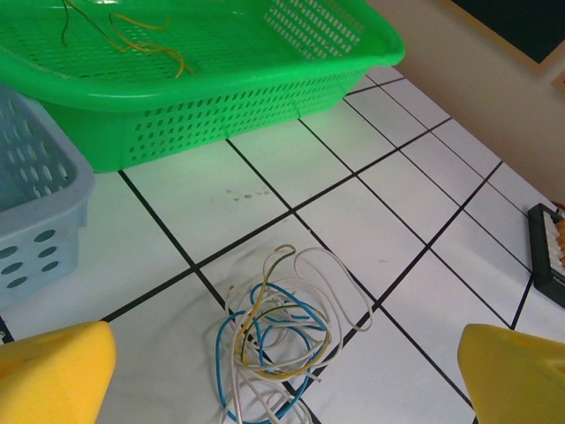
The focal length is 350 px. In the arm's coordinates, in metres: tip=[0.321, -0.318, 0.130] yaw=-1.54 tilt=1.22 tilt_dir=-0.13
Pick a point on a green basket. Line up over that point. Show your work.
Green basket: pixel (252, 74)
Where the gripper would land: below the image
Gap right in the image ≈ -0.014 m
Gap up in the image ≈ 0.167 m
Image right, in the arm's axes = (cos(yaw), sin(yaw)) = (cos(-1.54), sin(-1.54)) = (0.031, -1.000)
Image up, in the arm's axes = (-sin(yaw), cos(yaw)) = (1.000, 0.031)
Move = gap right * image right + gap up * image up = -0.014 * (0.031, -1.000) + 0.167 * (1.000, 0.031) = (0.167, 0.019) m
Goal = tip + move = (0.321, -0.318) + (0.167, 0.019) = (0.488, -0.299) m
Length of the move = sqrt(0.167^2 + 0.019^2) = 0.168 m
Lined up already (within 0.02 m)? 0.168 >= 0.02, so no
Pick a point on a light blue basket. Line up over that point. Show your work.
Light blue basket: pixel (46, 177)
Where the gripper would land: below the image
Gap right in the image ≈ -0.099 m
Gap up in the image ≈ 0.091 m
Image right, in the arm's axes = (cos(yaw), sin(yaw)) = (cos(-1.54), sin(-1.54)) = (0.031, -1.000)
Image up, in the arm's axes = (-sin(yaw), cos(yaw)) = (1.000, 0.031)
Move = gap right * image right + gap up * image up = -0.099 * (0.031, -1.000) + 0.091 * (1.000, 0.031) = (0.088, 0.102) m
Goal = tip + move = (0.321, -0.318) + (0.088, 0.102) = (0.409, -0.216) m
Length of the move = sqrt(0.088^2 + 0.102^2) = 0.135 m
Lined up already (within 0.02 m)? 0.135 >= 0.02, so no
